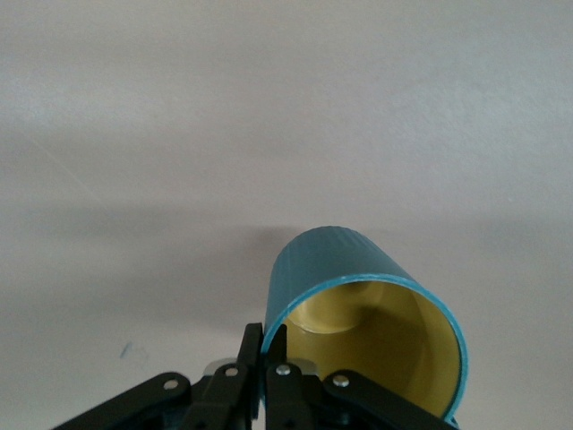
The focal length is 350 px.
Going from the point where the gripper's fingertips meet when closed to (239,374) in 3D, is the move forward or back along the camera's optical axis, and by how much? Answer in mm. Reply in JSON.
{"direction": "back", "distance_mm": 49}

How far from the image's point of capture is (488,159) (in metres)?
0.300

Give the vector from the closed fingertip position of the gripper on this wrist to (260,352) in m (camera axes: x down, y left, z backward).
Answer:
(-0.006, 0.000, 0.027)

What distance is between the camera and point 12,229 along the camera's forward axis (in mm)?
321

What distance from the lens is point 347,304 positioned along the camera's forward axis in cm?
21.8

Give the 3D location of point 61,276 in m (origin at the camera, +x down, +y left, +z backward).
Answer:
(0.057, 0.216, -0.327)

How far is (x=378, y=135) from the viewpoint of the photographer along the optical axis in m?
0.299

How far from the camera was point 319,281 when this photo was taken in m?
0.130

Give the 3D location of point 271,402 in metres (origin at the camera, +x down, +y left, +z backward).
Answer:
(0.051, 0.005, -0.094)

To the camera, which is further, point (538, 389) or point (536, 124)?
point (538, 389)

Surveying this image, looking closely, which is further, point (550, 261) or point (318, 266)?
point (550, 261)

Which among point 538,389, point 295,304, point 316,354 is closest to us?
point 295,304

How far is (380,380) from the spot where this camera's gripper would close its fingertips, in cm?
6.4

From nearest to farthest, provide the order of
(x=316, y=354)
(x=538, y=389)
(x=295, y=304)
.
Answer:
(x=295, y=304)
(x=316, y=354)
(x=538, y=389)

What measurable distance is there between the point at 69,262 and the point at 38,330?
0.078 meters

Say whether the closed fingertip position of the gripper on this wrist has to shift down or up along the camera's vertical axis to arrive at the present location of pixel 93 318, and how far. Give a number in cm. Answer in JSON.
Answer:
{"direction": "down", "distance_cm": 3.9}

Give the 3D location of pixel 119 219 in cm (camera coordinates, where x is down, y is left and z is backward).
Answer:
(0.3, 15.5, -31.7)

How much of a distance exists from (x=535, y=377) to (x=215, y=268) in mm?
323

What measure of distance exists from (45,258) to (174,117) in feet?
0.599

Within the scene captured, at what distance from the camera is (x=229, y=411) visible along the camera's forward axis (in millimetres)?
90

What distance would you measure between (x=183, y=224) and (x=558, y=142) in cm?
33.7

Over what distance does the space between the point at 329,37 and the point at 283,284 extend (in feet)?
0.748

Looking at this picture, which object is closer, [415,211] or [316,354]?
[316,354]

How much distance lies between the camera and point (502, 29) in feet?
0.933

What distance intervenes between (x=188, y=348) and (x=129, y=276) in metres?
0.090

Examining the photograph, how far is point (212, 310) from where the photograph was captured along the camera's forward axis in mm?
327

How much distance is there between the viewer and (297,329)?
0.221 meters
